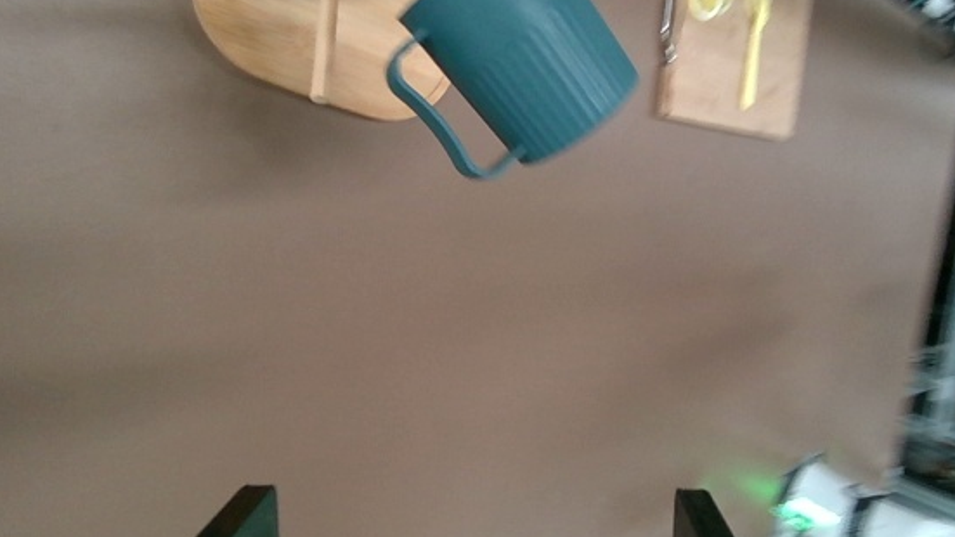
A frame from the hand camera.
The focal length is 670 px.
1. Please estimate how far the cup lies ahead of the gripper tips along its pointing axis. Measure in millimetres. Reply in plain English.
144 mm from the fingertips.
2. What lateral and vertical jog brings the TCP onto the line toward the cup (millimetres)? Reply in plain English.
The offset is 5 mm to the right and 148 mm up.
